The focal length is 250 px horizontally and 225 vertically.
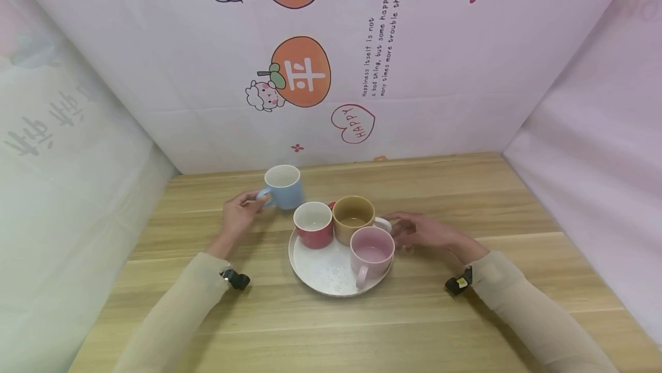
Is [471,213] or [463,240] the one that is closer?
[463,240]

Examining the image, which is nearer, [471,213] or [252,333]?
[252,333]

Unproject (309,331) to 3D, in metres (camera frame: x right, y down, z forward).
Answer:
(-0.027, 0.294, 0.449)

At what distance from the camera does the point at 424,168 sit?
71.6 centimetres

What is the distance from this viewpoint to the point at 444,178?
0.68 metres

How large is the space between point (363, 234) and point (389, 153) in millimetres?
363

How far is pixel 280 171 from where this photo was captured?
55.5cm

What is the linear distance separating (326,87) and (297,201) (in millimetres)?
301

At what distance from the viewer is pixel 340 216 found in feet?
1.78

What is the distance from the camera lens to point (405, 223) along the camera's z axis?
21.41 inches

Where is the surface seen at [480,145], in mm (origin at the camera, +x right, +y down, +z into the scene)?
(459, -132, 725)

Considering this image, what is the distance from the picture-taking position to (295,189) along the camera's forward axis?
587mm

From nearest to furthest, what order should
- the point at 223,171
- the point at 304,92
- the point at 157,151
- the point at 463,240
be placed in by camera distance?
the point at 463,240 < the point at 304,92 < the point at 157,151 < the point at 223,171

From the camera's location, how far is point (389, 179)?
2.263ft

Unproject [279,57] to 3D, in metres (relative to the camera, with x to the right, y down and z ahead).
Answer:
(-0.091, -0.288, 0.496)

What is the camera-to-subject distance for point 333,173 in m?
0.72

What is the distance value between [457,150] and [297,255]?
586mm

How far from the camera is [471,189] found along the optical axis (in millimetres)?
652

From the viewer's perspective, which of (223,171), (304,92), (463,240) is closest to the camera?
(463,240)

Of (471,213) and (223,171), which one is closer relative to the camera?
(471,213)

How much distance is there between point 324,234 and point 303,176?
9.78 inches

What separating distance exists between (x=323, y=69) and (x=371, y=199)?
0.36m

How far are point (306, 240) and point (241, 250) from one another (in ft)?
0.53
